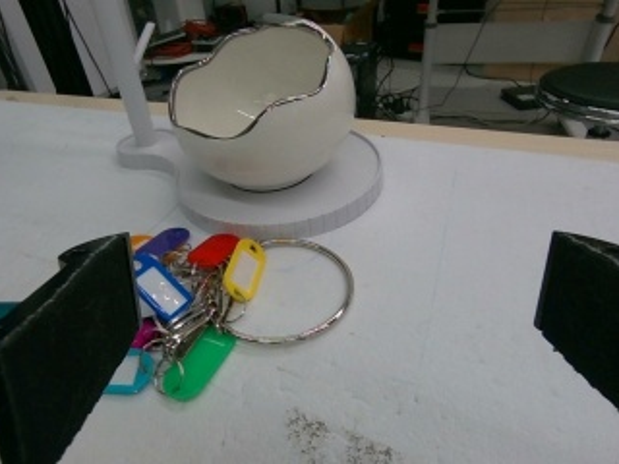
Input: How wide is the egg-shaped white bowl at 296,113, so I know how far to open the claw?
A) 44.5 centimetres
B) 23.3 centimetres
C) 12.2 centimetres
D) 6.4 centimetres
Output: C
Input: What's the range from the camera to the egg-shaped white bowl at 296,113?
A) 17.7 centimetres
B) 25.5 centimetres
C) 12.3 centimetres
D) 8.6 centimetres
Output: B
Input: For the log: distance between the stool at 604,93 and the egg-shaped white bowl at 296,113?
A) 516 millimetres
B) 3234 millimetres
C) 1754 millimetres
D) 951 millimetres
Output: D
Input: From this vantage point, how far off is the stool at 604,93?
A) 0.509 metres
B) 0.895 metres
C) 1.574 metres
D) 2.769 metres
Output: B
